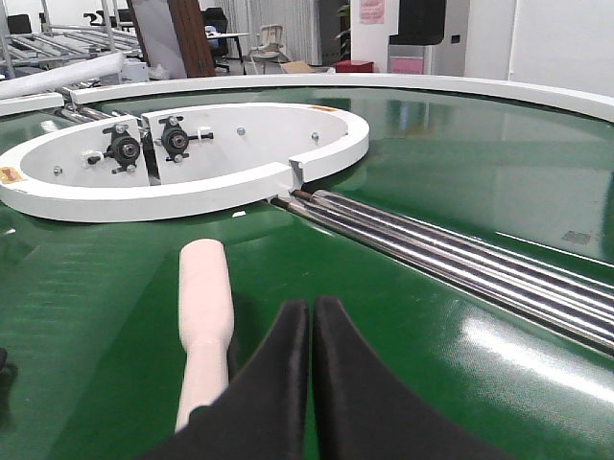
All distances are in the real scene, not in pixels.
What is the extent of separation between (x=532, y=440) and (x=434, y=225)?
1.021 feet

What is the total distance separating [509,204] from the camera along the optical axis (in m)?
0.616

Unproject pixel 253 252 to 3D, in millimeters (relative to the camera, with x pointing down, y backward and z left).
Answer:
(42, -524, 60)

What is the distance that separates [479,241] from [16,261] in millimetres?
512

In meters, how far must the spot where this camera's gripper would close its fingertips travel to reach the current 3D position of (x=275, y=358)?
0.034

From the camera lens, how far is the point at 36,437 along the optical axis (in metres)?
0.308

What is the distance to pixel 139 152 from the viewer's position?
1.039 metres

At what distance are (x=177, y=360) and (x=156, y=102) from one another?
1256mm

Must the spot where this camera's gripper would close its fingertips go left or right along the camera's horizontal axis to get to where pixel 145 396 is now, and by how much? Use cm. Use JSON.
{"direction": "left", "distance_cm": 11.4}

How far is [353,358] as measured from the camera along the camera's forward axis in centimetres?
8.7

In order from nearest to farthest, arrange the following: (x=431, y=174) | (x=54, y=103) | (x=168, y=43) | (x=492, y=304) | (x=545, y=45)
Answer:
(x=492, y=304) → (x=431, y=174) → (x=54, y=103) → (x=168, y=43) → (x=545, y=45)

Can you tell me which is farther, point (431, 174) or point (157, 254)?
point (431, 174)

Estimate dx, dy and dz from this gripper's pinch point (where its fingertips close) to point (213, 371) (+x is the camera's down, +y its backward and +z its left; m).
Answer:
(0.052, -0.129, 0.050)

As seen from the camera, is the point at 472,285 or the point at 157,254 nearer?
the point at 472,285

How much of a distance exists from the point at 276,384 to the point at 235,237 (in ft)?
1.603

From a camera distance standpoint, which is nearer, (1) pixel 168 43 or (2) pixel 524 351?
(2) pixel 524 351

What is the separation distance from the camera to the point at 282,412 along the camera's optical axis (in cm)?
7.0

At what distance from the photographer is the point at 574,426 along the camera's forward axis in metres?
0.292

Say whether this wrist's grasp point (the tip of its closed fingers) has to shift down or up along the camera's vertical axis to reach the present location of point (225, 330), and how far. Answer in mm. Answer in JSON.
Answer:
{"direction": "down", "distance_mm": 45}

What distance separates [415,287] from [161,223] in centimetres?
33.1

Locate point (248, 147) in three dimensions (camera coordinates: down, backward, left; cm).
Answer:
(-16.2, -114.2, 14.2)

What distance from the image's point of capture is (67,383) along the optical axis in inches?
13.86

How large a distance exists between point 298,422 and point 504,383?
0.987 feet

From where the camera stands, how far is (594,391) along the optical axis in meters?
0.317

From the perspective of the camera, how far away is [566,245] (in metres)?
0.509

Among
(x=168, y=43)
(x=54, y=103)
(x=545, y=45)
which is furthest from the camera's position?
(x=545, y=45)

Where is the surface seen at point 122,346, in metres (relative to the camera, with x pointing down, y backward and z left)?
(0.107, -0.387, 0.150)
